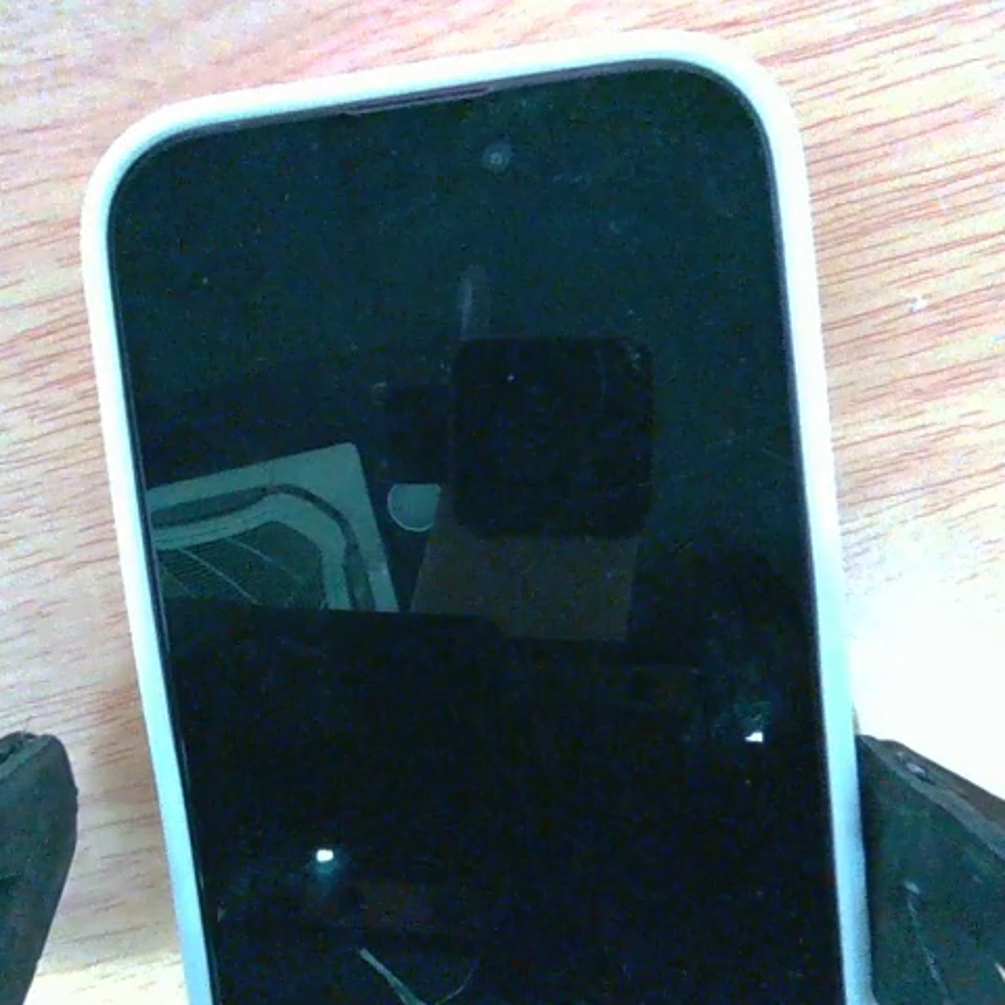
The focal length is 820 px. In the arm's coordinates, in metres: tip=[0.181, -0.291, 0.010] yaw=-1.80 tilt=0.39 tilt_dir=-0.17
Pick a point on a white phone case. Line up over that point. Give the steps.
White phone case: at (706, 53)
Spot straight below the gripper: (451, 786)
Error right in the image ≈ 0.025 m
Error up in the image ≈ 0.080 m
Image right, in the arm's axes = (cos(yaw), sin(yaw)) = (cos(-1.80), sin(-1.80)) = (-0.227, -0.974)
Image up, in the arm's axes = (-sin(yaw), cos(yaw)) = (0.974, -0.227)
Move = error right × image right + error up × image up = 0.025 × (-0.227, -0.974) + 0.080 × (0.974, -0.227) = (0.072, -0.043) m
New position = tip + move = (0.181, -0.291) + (0.072, -0.043) = (0.253, -0.334) m
Length of the move = √(0.072² + (-0.043)²) = 0.084 m
Lined up before moving (within 0.02 m)? 0.084 ≥ 0.02, so no
